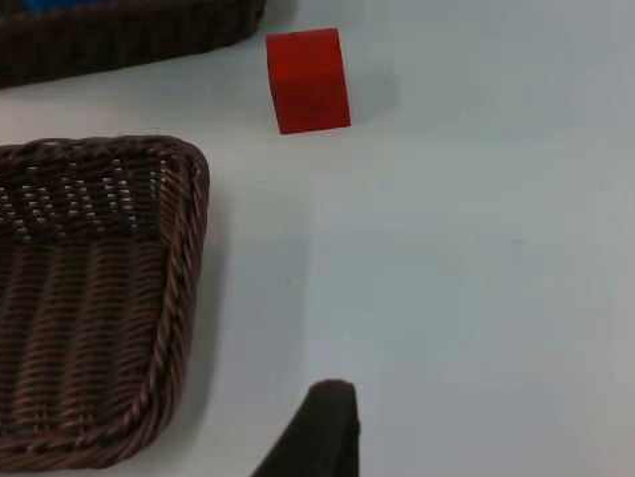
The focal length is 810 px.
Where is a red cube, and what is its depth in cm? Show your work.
Pixel: (304, 59)
Edge pixels: (301, 33), (314, 130)
Size in pixels = √((314 - 301)² + (130 - 33)²) = 98 px
True size ≈ 6.6 cm
Distance = focal length · true size / size in pixels = 810 · 6.6 / 98 = 54.6 cm
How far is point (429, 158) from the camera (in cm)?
53.6
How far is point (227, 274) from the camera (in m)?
0.483
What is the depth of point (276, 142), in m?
0.553
